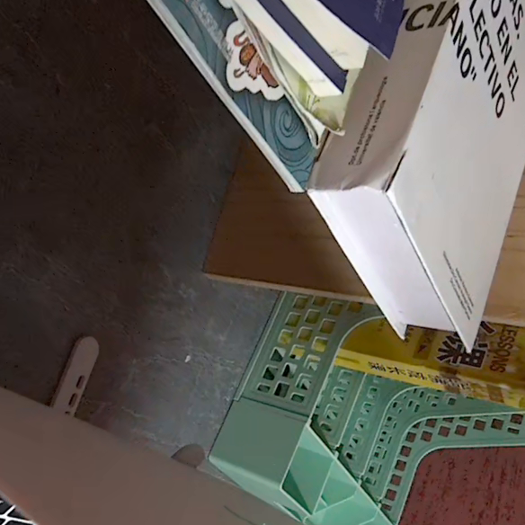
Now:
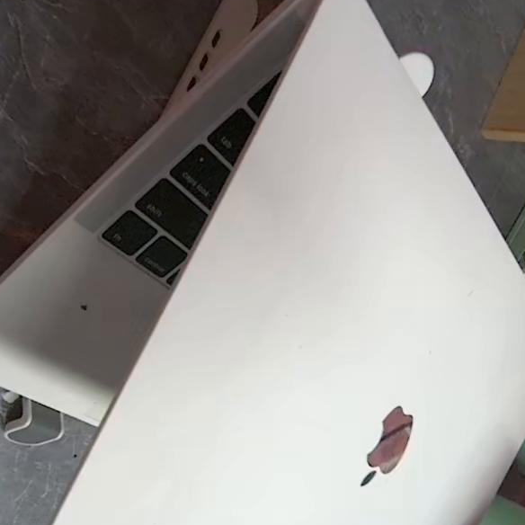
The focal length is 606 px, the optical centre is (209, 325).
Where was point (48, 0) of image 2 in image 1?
out of view
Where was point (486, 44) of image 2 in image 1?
[193, 201]
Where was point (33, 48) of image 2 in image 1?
out of view
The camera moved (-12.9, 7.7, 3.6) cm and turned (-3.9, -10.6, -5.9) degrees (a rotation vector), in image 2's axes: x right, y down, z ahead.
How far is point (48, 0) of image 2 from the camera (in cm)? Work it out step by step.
Same point in image 1: out of view, so can't triangulate
Estimated depth ≈ 27.1 cm
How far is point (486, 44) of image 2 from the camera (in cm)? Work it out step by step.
Same point in image 1: (193, 201)
Lens distortion: small, but non-square pixels can throw off triangulation
Estimated depth ≈ 49.2 cm
